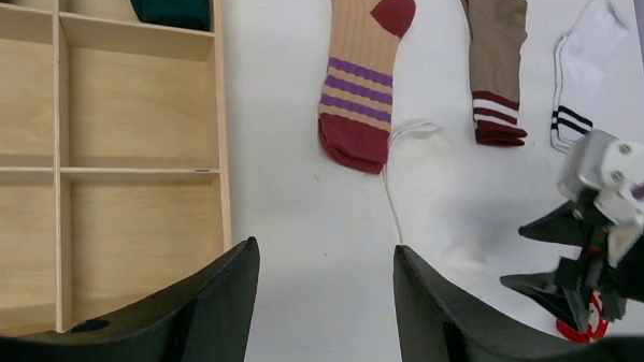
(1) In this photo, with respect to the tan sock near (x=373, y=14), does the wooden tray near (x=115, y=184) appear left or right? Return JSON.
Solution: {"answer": "left"}
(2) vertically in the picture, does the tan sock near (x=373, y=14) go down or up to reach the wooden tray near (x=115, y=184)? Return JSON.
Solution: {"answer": "down"}
